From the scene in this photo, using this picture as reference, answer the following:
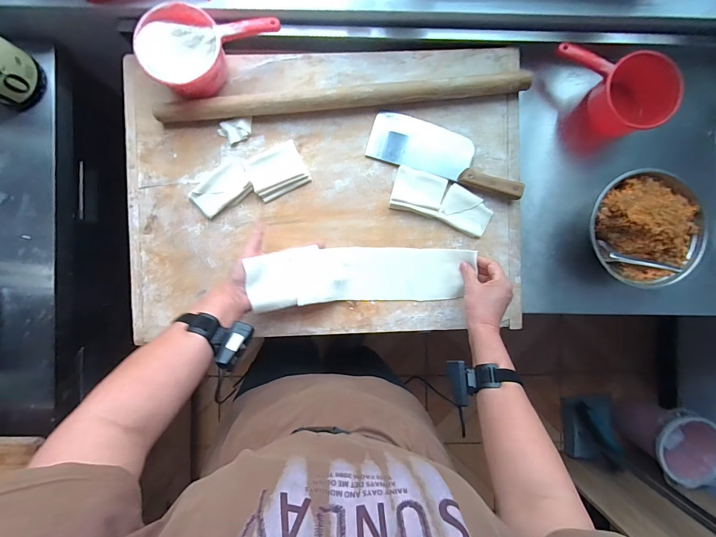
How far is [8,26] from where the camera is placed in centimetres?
61.0

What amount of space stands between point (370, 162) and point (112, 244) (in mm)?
729

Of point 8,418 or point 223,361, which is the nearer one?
point 223,361

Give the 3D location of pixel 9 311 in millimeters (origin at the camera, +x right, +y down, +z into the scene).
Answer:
(-713, 88, 694)

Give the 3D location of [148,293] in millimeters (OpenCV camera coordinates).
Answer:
(-408, 48, 661)

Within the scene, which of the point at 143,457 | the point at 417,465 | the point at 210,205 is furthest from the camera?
the point at 210,205

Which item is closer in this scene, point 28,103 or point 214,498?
point 214,498

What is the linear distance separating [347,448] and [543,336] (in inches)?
52.73

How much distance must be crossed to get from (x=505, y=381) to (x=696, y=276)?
0.512 meters

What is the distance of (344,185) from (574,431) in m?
1.490

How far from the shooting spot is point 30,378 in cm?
70.5

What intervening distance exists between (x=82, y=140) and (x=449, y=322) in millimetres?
921

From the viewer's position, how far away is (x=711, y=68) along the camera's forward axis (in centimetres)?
68.9

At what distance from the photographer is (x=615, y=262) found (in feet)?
2.304

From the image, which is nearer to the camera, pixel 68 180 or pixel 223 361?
pixel 223 361

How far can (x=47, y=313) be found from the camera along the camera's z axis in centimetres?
69.0

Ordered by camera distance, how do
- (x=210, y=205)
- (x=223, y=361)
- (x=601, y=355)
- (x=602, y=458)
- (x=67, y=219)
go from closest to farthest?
(x=223, y=361) → (x=210, y=205) → (x=67, y=219) → (x=602, y=458) → (x=601, y=355)

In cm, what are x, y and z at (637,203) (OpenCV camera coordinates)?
(53.4, -12.4, 64.7)

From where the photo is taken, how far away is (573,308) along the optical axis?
28.21 inches

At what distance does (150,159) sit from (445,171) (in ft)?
1.874

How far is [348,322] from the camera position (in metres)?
0.666

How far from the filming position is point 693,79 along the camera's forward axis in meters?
0.713

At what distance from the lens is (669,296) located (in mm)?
664
